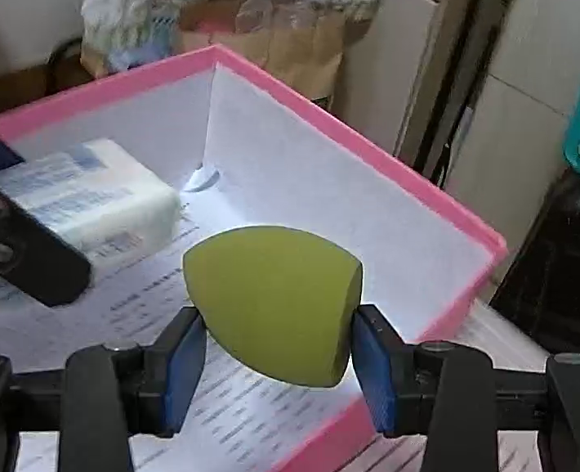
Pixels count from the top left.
* **closer to viewer the box @ (342, 144) vs the green sponge @ (273, 303):** green sponge
* **sensor-to-paper @ (220, 406) distance (millimeters):** 307
* **3D dist the point at (311, 254) to the green sponge @ (273, 303) (millimeters):** 15
* **viewer distance to the point at (24, 219) (millimeters):** 138
* **the point at (93, 244) range from camera (millimeters):** 179
* **the point at (311, 254) distance from lens (millimeters):** 145
* **3D distance between the box @ (342, 144) and the paper @ (220, 406) (millimeters):** 150
